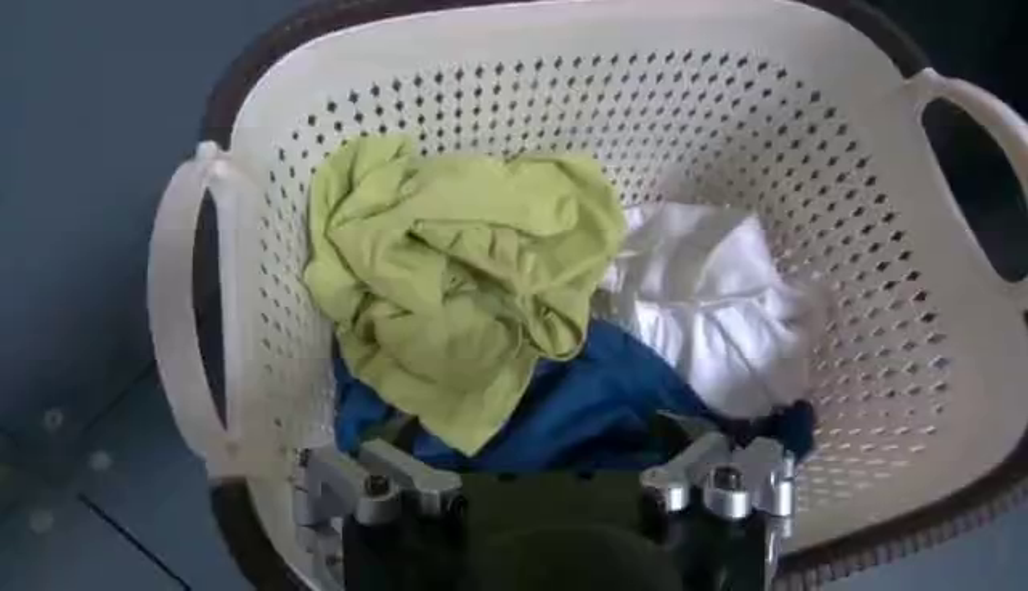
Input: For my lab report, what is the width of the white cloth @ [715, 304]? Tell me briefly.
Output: Looks like 9.8cm.
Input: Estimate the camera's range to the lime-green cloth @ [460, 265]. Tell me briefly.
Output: That's 32.2cm.
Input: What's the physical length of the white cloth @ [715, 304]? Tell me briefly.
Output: Best guess, 15.7cm.
